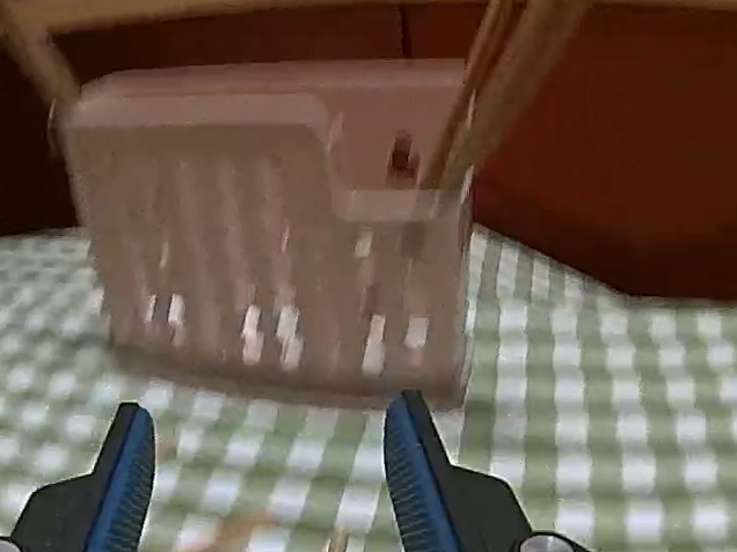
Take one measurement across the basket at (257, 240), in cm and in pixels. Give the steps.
Physical span ≈ 15.2 cm
Edges: (265, 66), (269, 388)
Apparent span = √((269 − 265)² + (388 − 66)²) = 322 px
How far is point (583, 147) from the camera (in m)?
0.589
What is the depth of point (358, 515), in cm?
26.5
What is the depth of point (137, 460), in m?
0.107
